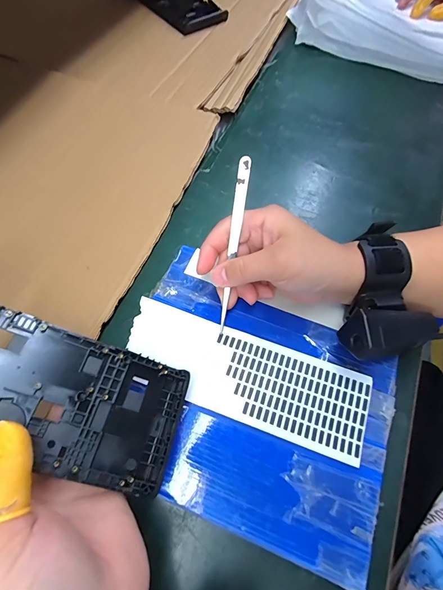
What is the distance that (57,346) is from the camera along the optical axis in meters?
0.190

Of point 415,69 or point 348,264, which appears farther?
point 415,69

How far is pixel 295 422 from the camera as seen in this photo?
22.8 cm

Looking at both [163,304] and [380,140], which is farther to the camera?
[380,140]

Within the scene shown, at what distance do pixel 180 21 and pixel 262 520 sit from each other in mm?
613

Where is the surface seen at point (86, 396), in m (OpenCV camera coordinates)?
(-0.080, 0.060, 0.185)

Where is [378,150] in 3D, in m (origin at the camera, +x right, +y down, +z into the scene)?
(0.192, -0.177, 0.384)

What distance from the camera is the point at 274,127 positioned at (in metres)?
0.387

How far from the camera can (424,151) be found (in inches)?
15.25

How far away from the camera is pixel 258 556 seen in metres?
0.204

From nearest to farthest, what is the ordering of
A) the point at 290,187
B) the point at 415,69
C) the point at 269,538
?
the point at 269,538 < the point at 290,187 < the point at 415,69

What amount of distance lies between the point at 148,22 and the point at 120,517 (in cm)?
60.7

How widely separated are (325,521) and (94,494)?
0.477 feet

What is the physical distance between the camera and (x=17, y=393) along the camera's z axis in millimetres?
173

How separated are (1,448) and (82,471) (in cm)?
4.4

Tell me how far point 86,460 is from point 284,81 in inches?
19.19

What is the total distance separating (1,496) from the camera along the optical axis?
13.0cm

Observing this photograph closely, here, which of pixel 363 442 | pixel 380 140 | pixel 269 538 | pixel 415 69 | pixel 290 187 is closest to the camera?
pixel 269 538

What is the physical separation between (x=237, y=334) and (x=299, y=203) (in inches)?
6.59

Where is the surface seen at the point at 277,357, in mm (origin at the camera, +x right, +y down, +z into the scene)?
(45, 50, 248)

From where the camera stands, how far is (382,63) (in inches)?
17.90

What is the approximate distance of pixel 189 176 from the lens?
329 mm

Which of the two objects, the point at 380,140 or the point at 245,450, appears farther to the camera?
the point at 380,140
